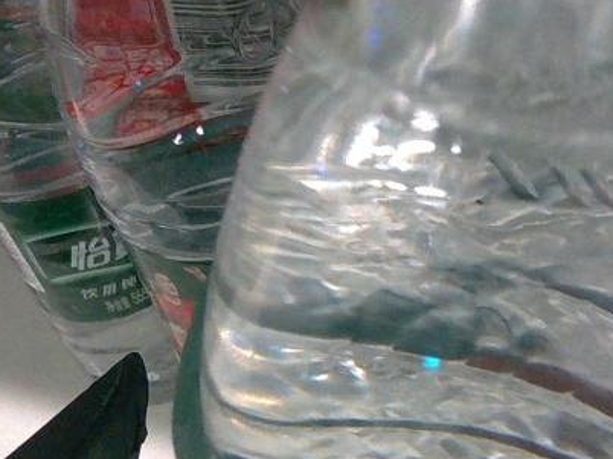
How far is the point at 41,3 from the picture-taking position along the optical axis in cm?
12.9

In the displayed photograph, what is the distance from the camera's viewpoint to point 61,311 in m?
0.21

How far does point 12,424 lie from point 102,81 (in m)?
0.19

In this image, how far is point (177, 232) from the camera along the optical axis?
0.14m

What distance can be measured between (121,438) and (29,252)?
117 mm

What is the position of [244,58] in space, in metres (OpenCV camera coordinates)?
(-0.012, -0.033, 0.120)

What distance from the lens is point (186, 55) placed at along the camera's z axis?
119mm

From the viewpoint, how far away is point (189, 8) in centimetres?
11.6

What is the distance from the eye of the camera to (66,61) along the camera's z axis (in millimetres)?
129

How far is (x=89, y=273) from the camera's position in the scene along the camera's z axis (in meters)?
0.20

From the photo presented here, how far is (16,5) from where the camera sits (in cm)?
14.7

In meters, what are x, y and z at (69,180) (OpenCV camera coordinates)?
(-0.065, -0.013, 0.173)

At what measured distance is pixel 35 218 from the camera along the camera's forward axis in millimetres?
181

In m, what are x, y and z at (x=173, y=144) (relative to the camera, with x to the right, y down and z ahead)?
(-0.027, -0.018, 0.128)

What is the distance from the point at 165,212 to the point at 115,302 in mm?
77
